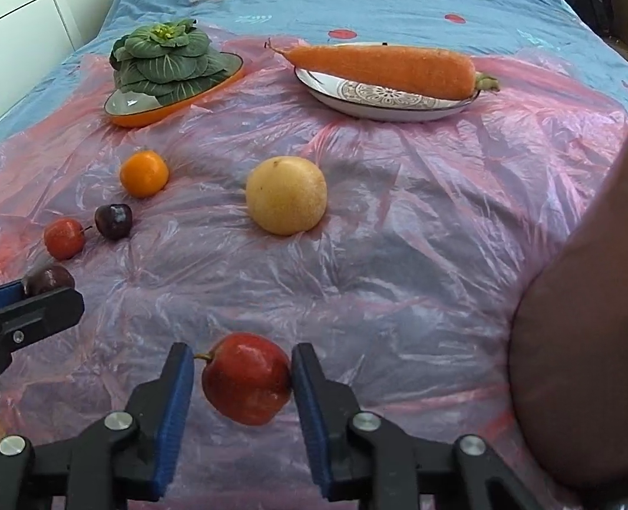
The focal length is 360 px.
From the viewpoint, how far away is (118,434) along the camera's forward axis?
6.6 cm

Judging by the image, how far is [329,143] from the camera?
10.53 inches

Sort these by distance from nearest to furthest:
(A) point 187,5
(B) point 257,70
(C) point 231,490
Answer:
(C) point 231,490
(B) point 257,70
(A) point 187,5

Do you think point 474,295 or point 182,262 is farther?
point 182,262

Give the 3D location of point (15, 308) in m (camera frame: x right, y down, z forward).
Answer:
(-0.116, 0.021, 0.106)

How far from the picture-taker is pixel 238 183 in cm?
25.0

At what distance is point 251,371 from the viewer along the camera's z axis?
10.5cm

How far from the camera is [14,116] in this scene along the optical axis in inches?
18.05

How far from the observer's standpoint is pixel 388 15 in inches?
20.78

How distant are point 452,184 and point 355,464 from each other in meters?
0.188

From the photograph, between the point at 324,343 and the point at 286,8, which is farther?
the point at 286,8

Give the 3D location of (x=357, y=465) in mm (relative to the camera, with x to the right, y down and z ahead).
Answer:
(12, 46, 71)

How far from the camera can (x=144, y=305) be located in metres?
0.190

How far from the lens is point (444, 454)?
75mm

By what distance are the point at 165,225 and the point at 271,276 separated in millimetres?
89

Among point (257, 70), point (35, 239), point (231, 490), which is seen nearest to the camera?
point (231, 490)

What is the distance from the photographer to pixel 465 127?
27.1cm

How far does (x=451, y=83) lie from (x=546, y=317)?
23.1 centimetres

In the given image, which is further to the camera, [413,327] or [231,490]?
[413,327]

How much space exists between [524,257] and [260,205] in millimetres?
166

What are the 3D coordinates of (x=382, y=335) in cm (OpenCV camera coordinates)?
(3.4, 3.8, 17.0)

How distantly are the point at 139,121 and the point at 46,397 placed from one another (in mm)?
277

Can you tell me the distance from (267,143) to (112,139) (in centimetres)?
17.0
